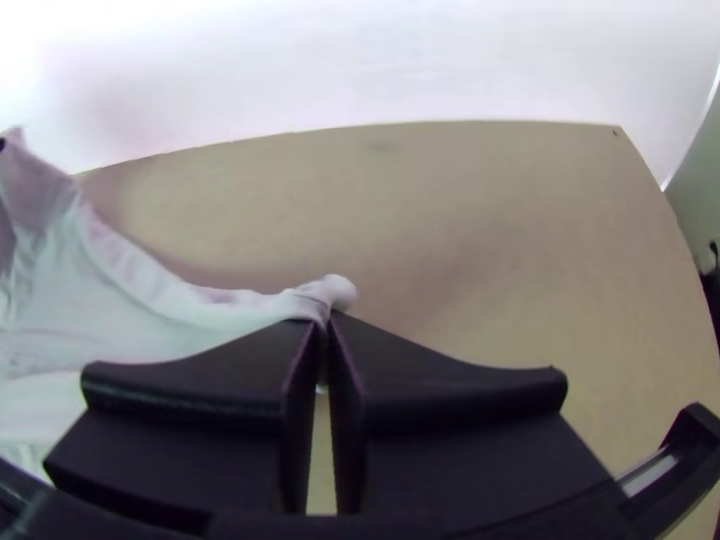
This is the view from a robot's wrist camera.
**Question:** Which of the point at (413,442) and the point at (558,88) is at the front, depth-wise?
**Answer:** the point at (413,442)

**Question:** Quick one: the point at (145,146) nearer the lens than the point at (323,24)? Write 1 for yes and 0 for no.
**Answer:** 0

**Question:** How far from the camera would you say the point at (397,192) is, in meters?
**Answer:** approx. 0.293 metres

